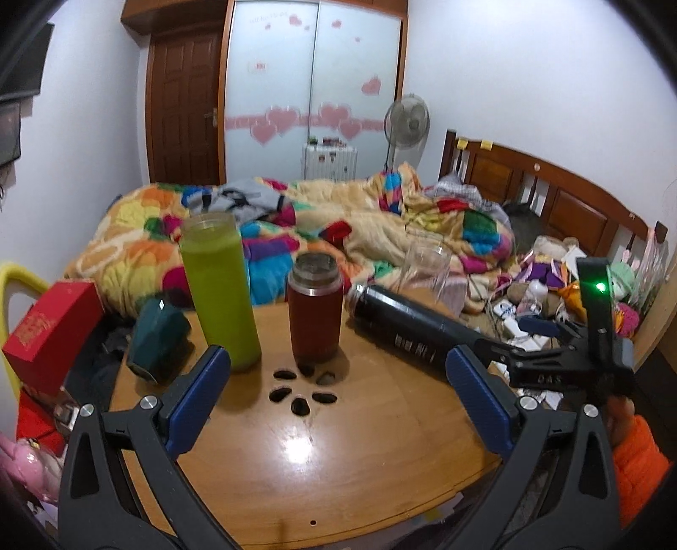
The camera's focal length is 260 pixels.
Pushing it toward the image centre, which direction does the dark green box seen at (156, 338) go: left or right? Right.
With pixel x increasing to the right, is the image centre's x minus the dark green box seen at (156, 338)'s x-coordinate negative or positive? Positive.
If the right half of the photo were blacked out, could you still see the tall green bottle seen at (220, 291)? Yes.
